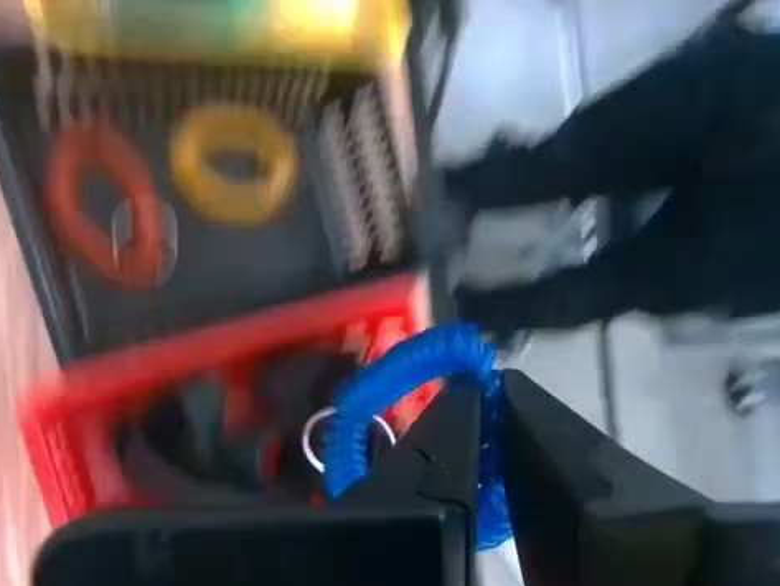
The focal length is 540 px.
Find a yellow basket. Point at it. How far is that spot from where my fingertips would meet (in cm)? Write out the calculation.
Where the fingertips would meet: pixel (491, 395), depth ≈ 11.0 cm
Yellow basket: pixel (348, 33), depth ≈ 22.7 cm
Ahead = object depth − fingertip depth = 22.7 − 11.0 = 11.7 cm
Right of the fingertips ≈ -5.0 cm
Down from the fingertips ≈ -13.4 cm
Straight-line distance = √(ahead² + right² + down²) = √(11.7² + (-5.0)² + (-13.4)²) = 18.5 cm
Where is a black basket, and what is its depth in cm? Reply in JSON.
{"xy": [246, 269], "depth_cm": 26.2}
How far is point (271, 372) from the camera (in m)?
0.233
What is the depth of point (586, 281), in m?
0.972
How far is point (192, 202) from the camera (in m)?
0.247
